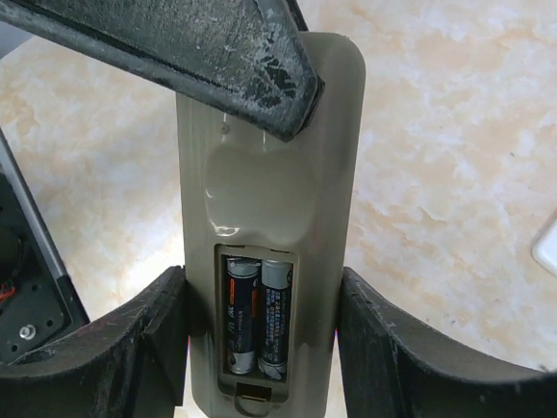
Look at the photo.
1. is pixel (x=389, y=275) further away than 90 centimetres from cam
no
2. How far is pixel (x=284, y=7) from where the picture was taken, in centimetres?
~7.8 centimetres
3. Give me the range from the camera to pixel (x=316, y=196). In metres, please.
~0.107 metres
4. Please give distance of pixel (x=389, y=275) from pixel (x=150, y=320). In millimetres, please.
~282 millimetres
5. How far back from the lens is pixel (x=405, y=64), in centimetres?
~40.7 centimetres
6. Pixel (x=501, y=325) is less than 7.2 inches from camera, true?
no
